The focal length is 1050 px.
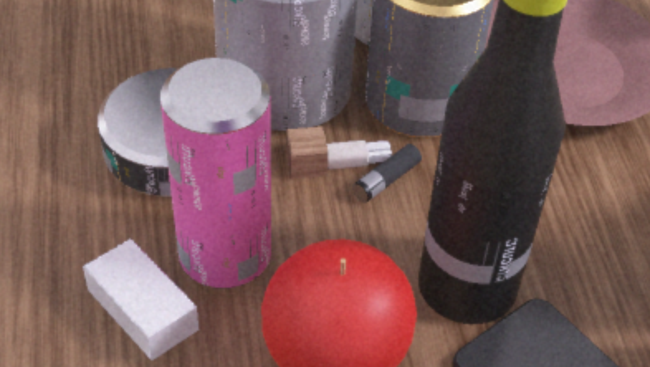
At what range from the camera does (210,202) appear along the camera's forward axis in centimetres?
54.9

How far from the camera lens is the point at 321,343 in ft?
1.694

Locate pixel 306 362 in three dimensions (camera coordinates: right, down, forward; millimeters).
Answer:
(-9, 89, 524)

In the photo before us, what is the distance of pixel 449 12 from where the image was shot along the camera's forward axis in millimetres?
615

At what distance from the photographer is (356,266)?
0.530 metres

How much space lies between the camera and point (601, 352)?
22.73 inches

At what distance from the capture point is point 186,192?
551mm

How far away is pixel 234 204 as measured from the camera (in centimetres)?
55.2

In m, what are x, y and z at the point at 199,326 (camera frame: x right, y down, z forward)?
(-0.069, 0.079, 0.593)

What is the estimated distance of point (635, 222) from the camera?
2.142ft

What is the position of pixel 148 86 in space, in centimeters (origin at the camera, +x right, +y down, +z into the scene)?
(-10.9, -6.0, 66.8)

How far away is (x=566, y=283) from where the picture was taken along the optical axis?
2.032 feet
